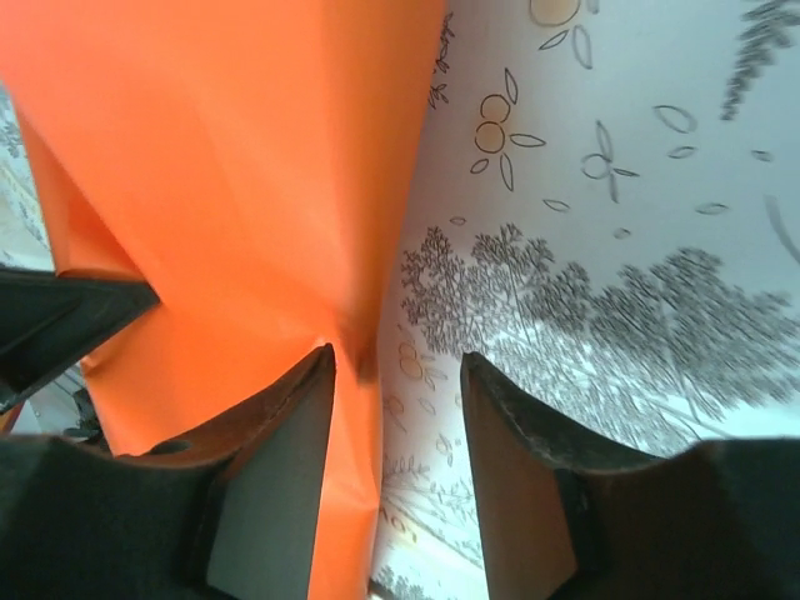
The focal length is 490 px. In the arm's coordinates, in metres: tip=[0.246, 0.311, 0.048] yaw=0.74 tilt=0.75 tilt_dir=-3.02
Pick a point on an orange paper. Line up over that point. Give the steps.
Orange paper: pixel (223, 146)
Going straight down, the gripper lands at: (459, 315)
Gap right in the image ≈ -0.096 m
Gap up in the image ≈ 0.052 m
Image right, in the arm's axes = (cos(yaw), sin(yaw)) = (cos(0.74), sin(0.74)) = (0.738, 0.674)
Image up, in the arm's axes = (-sin(yaw), cos(yaw)) = (-0.674, 0.738)
Move = gap right * image right + gap up * image up = -0.096 * (0.738, 0.674) + 0.052 * (-0.674, 0.738) = (-0.106, -0.026) m
New position = tip + move = (0.246, 0.311) + (-0.106, -0.026) = (0.140, 0.285) m
Distance to move = sqrt((-0.106)^2 + (-0.026)^2) = 0.109 m
Lined up to begin with (within 0.02 m)? 0.109 >= 0.02, so no
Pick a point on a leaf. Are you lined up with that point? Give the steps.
Leaf: pixel (581, 44)
Going straight down, the gripper lands at: (459, 315)
Gap right in the image ≈ 0.029 m
Gap up in the image ≈ 0.087 m
Image right, in the arm's axes = (cos(yaw), sin(yaw)) = (cos(0.74), sin(0.74)) = (0.738, 0.674)
Image up, in the arm's axes = (-sin(yaw), cos(yaw)) = (-0.674, 0.738)
Move = gap right * image right + gap up * image up = 0.029 * (0.738, 0.674) + 0.087 * (-0.674, 0.738) = (-0.037, 0.084) m
New position = tip + move = (0.246, 0.311) + (-0.037, 0.084) = (0.209, 0.395) m
Distance to move = sqrt((-0.037)^2 + 0.084^2) = 0.092 m
Lined up (within 0.02 m)? 0.092 >= 0.02, so no
